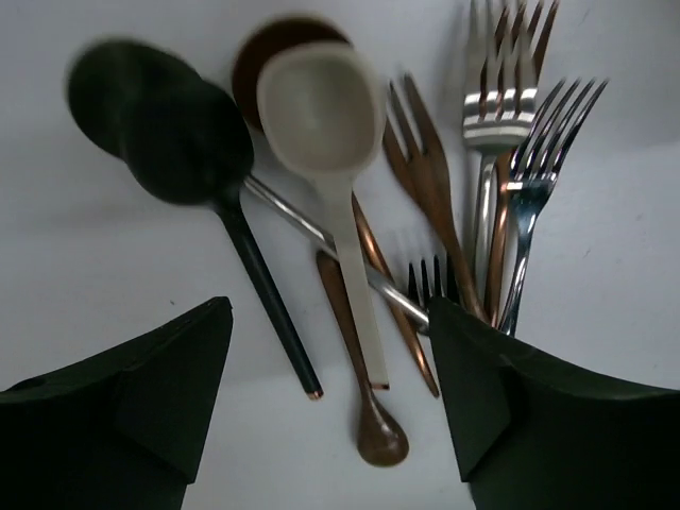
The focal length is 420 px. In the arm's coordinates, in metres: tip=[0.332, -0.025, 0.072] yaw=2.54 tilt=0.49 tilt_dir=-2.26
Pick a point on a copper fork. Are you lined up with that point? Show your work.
Copper fork: pixel (421, 170)
Where the gripper would land: (325, 250)
Gap right in the image ≈ 0.043 m
Gap up in the image ≈ 0.038 m
Image right, in the arm's axes = (cos(yaw), sin(yaw)) = (cos(2.54), sin(2.54)) = (-0.824, 0.566)
Image up, in the arm's axes = (-sin(yaw), cos(yaw)) = (-0.566, -0.824)
Move = gap right · image right + gap up · image up = 0.043 · (-0.824, 0.566) + 0.038 · (-0.566, -0.824) = (-0.057, -0.007) m
New position = tip + move = (0.332, -0.025) + (-0.057, -0.007) = (0.275, -0.032) m
Distance to move = √((-0.057)² + (-0.007)²) = 0.057 m
Lined up (within 0.02 m)? 0.057 ≥ 0.02, so no
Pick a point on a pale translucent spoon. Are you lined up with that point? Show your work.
Pale translucent spoon: pixel (322, 98)
Where the gripper would land: (325, 250)
Gap right in the image ≈ 0.000 m
Gap up in the image ≈ 0.068 m
Image right, in the arm's axes = (cos(yaw), sin(yaw)) = (cos(2.54), sin(2.54)) = (-0.824, 0.566)
Image up, in the arm's axes = (-sin(yaw), cos(yaw)) = (-0.566, -0.824)
Move = gap right · image right + gap up · image up = 0.000 · (-0.824, 0.566) + 0.068 · (-0.566, -0.824) = (-0.038, -0.056) m
New position = tip + move = (0.332, -0.025) + (-0.038, -0.056) = (0.294, -0.081) m
Distance to move = √((-0.038)² + (-0.056)²) = 0.068 m
Lined up (within 0.02 m)? 0.068 ≥ 0.02, so no
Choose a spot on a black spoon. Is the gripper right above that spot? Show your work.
Black spoon: pixel (140, 103)
Where the gripper would land: (325, 250)
Gap right in the image ≈ -0.063 m
Gap up in the image ≈ 0.067 m
Image right, in the arm's axes = (cos(yaw), sin(yaw)) = (cos(2.54), sin(2.54)) = (-0.824, 0.566)
Image up, in the arm's axes = (-sin(yaw), cos(yaw)) = (-0.566, -0.824)
Move = gap right · image right + gap up · image up = -0.063 · (-0.824, 0.566) + 0.067 · (-0.566, -0.824) = (0.014, -0.091) m
New position = tip + move = (0.332, -0.025) + (0.014, -0.091) = (0.346, -0.116) m
Distance to move = √(0.014² + (-0.091)²) = 0.092 m
Lined up (within 0.02 m)? 0.092 ≥ 0.02, so no
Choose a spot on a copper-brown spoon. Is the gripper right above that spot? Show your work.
Copper-brown spoon: pixel (380, 438)
Where the gripper would land: (325, 250)
Gap right in the image ≈ 0.031 m
Gap up in the image ≈ -0.124 m
Image right, in the arm's axes = (cos(yaw), sin(yaw)) = (cos(2.54), sin(2.54)) = (-0.824, 0.566)
Image up, in the arm's axes = (-sin(yaw), cos(yaw)) = (-0.566, -0.824)
Move = gap right · image right + gap up · image up = 0.031 · (-0.824, 0.566) + (-0.124) · (-0.566, -0.824) = (0.045, 0.120) m
New position = tip + move = (0.332, -0.025) + (0.045, 0.120) = (0.377, 0.095) m
Distance to move = √(0.045² + 0.120²) = 0.128 m
Lined up (within 0.02 m)? 0.128 ≥ 0.02, so no
